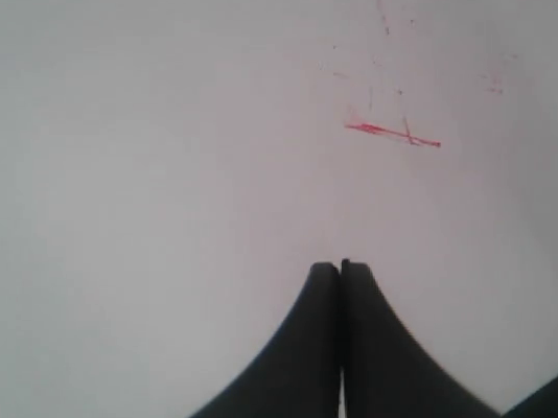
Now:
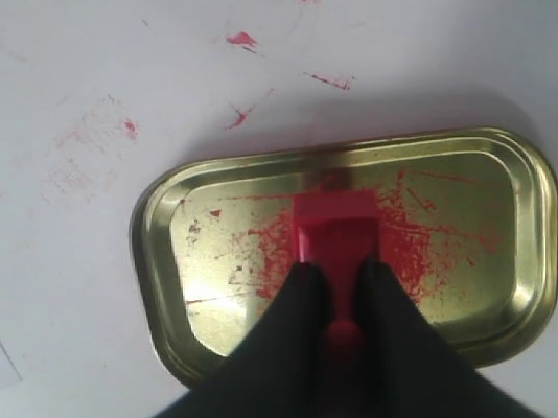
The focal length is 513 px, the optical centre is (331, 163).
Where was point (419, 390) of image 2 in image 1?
on the gripper
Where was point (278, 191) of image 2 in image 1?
out of view
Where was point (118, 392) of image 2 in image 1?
out of view
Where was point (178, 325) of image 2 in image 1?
out of view
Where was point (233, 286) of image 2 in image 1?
out of view
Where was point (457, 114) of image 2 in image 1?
out of view
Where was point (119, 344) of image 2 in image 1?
out of view
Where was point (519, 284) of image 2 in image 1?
out of view
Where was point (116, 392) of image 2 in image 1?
out of view
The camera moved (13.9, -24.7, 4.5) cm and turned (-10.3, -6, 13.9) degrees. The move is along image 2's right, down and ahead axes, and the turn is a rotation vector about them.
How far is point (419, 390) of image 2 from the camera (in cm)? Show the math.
In image 1: it moves with the camera, so can't triangulate
Estimated depth ≈ 6.9 cm
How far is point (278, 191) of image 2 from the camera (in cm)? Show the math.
In image 1: out of view, so can't triangulate
Estimated depth ≈ 16.7 cm
